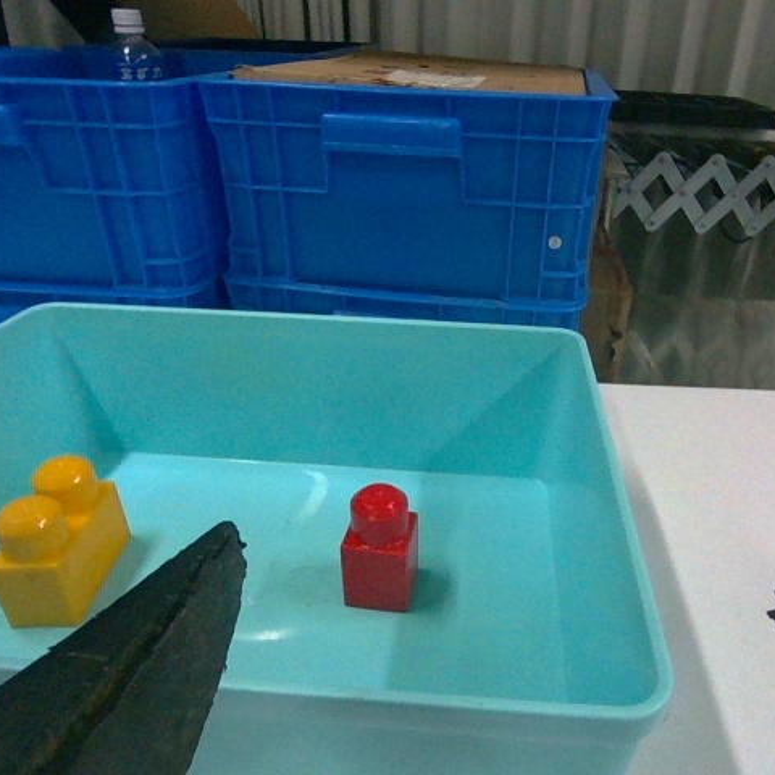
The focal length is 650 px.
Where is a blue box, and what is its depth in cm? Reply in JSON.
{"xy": [622, 533], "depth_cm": 21.8}
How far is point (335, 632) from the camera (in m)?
0.293
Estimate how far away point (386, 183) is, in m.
0.504
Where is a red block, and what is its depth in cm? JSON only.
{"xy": [380, 548], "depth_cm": 28.7}
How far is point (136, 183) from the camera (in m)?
0.493
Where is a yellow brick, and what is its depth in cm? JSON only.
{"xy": [57, 540], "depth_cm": 27.5}
